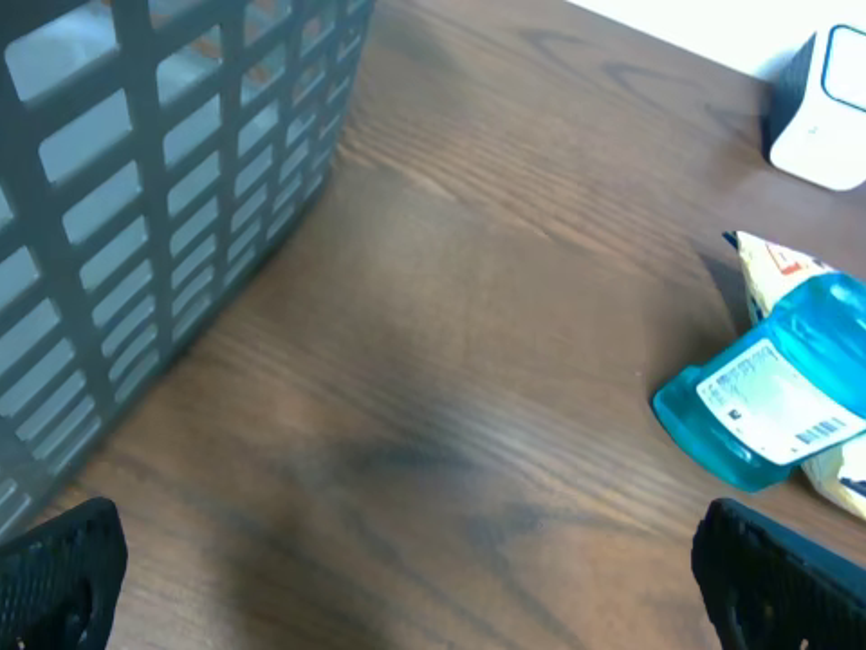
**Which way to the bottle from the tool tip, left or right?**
right

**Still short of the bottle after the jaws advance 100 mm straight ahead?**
yes

